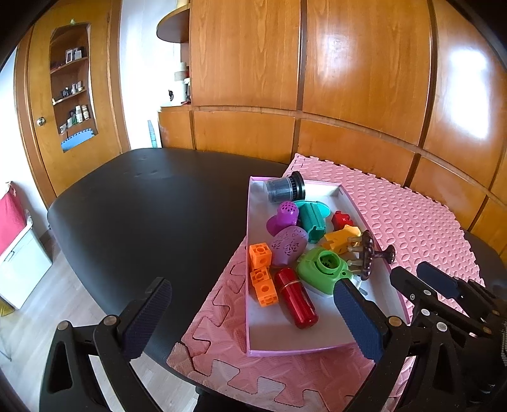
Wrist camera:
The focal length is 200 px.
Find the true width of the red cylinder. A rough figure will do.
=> 27mm
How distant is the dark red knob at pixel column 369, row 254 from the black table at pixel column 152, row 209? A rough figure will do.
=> 402mm
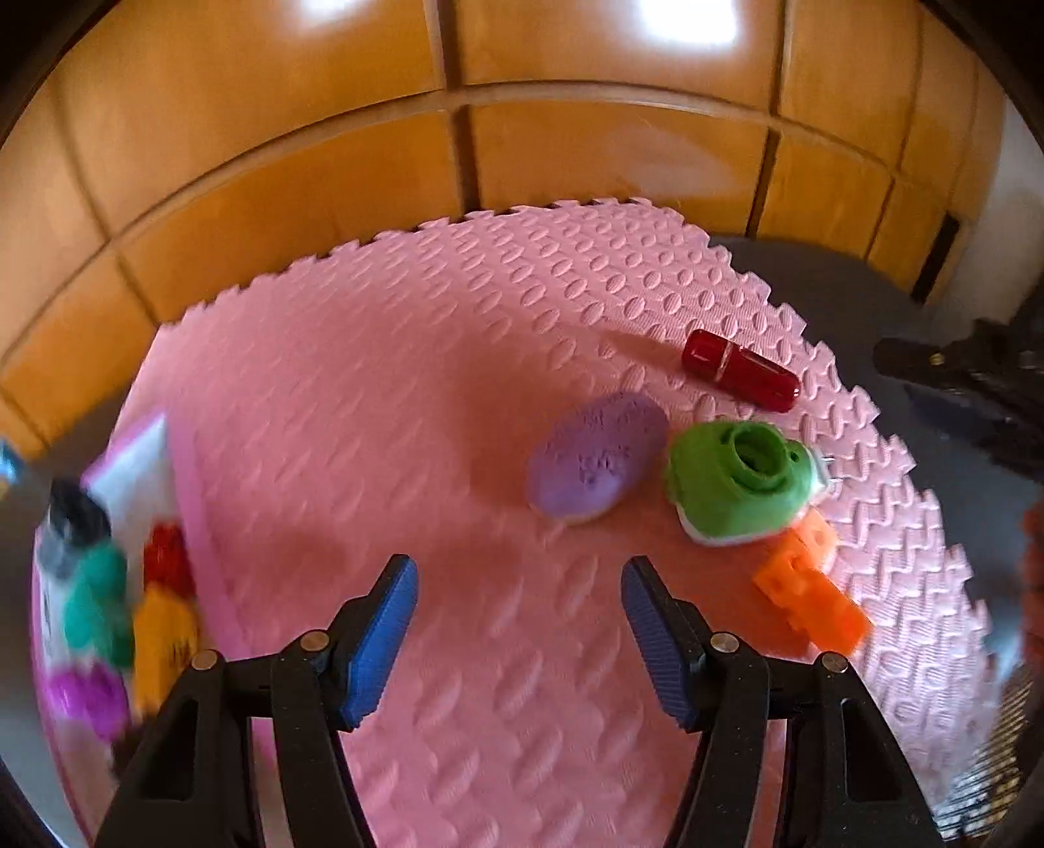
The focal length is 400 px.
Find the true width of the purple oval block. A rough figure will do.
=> 41mm
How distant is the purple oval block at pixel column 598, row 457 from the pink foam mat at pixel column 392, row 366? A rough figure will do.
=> 138mm
